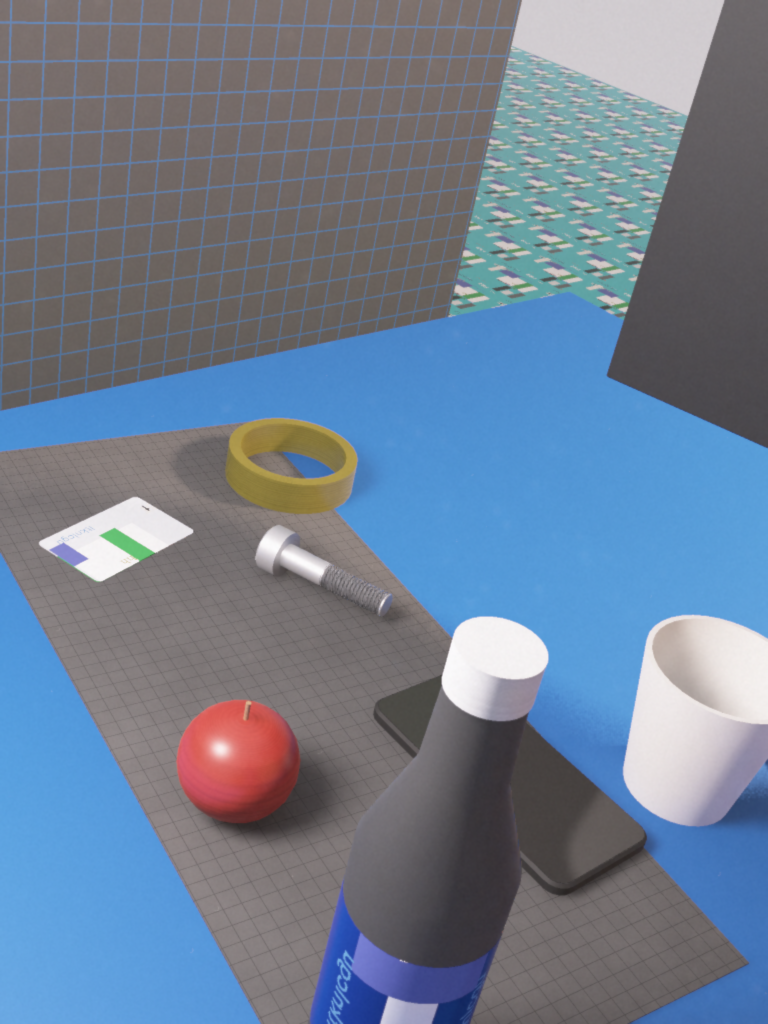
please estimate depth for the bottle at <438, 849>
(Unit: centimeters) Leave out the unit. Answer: 40.2
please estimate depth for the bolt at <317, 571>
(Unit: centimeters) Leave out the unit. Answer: 76.7
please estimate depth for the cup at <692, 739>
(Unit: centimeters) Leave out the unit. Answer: 62.9
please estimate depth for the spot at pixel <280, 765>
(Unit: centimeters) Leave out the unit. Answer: 58.6
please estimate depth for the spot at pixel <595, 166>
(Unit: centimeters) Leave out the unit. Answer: 442.0
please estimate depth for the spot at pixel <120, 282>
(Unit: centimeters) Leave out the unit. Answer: 112.3
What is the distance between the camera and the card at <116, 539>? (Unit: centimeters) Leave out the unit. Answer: 78.8
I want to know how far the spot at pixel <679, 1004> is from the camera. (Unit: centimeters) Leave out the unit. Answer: 56.9
